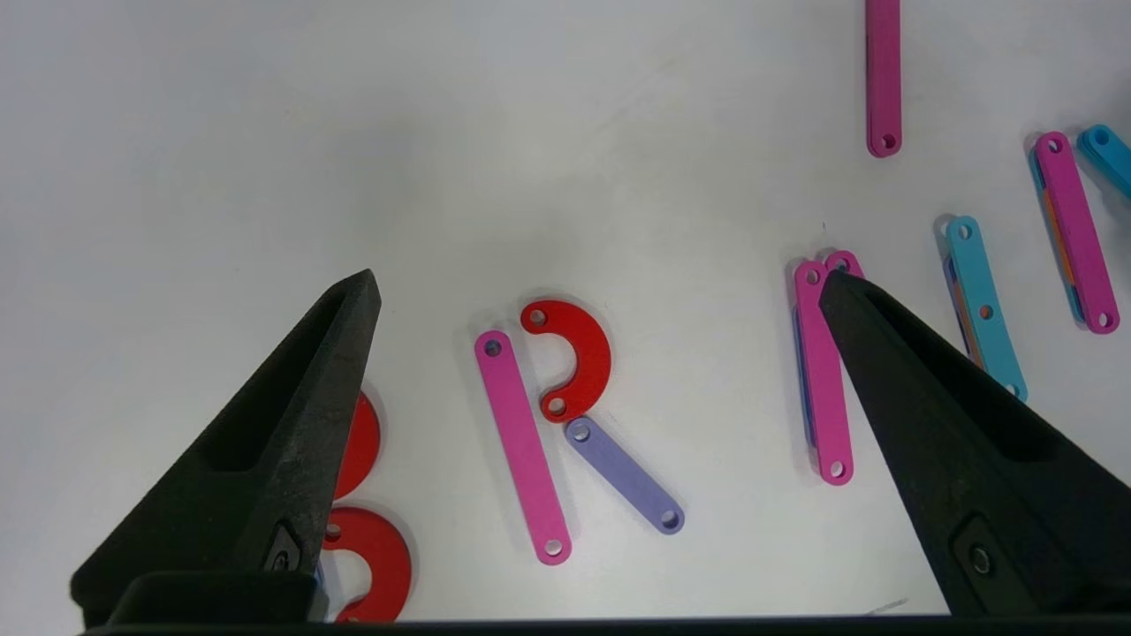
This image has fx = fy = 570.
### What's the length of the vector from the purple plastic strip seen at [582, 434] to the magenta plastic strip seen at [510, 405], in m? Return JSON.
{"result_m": 0.045}

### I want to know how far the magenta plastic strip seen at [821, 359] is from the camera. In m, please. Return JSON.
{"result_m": 0.328}

